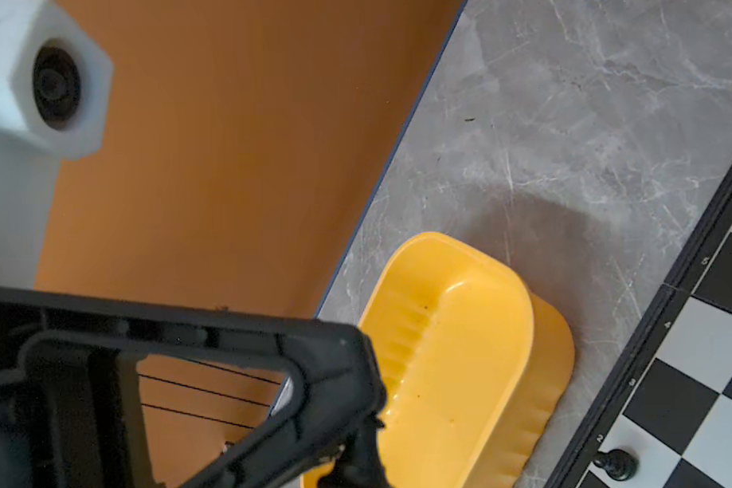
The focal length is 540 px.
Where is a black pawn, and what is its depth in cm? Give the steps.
Location: (359, 483)
Endpoints: (317, 484), (385, 469)
Size in pixels = √((385 - 317)² + (484 - 469)²) = 70 px
True size ≈ 1.3 cm
Distance = focal length × true size / size in pixels = 540 × 1.3 / 70 = 10.0 cm
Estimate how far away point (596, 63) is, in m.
0.416
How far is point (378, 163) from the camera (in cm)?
68.7
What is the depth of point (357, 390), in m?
0.101
